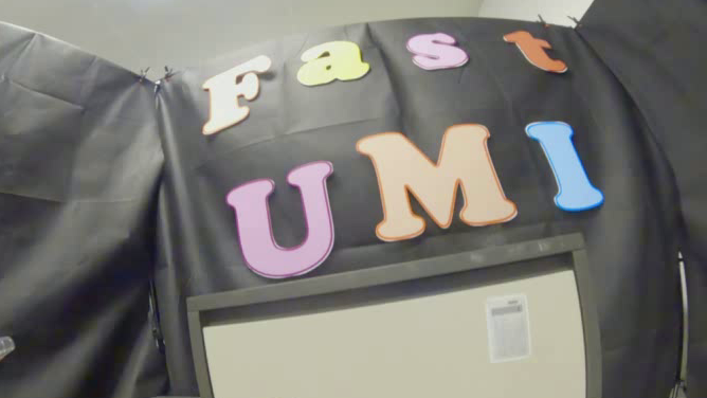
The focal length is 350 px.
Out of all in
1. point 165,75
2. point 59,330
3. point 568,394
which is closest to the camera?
point 568,394

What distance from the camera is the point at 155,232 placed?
85.3cm

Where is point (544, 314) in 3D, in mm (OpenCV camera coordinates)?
(160, 99, 240)

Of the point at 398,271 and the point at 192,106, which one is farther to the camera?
the point at 192,106

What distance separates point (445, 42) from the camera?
0.98 meters

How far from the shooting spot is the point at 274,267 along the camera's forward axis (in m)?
0.81

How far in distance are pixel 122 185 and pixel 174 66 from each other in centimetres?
72.5

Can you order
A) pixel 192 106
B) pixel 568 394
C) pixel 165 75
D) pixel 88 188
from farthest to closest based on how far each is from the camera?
pixel 165 75
pixel 192 106
pixel 88 188
pixel 568 394

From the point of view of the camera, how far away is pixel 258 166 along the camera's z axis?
0.89 m

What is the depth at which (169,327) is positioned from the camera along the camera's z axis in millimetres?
740

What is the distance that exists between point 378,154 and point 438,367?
641 millimetres

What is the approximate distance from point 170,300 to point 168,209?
0.974ft

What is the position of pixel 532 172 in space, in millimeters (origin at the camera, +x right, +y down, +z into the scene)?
(431, -100, 769)

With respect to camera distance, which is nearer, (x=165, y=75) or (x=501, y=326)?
(x=501, y=326)

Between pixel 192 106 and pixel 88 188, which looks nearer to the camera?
pixel 88 188

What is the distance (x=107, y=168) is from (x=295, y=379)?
892mm

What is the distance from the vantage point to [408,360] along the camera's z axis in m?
0.24

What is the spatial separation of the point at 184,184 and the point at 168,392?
66.4 cm

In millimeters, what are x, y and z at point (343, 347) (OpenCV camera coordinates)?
(-8, 135, 252)

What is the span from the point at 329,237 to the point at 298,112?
1.358 ft

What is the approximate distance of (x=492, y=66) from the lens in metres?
0.92

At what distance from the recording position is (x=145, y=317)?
0.74m

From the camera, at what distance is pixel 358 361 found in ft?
0.81
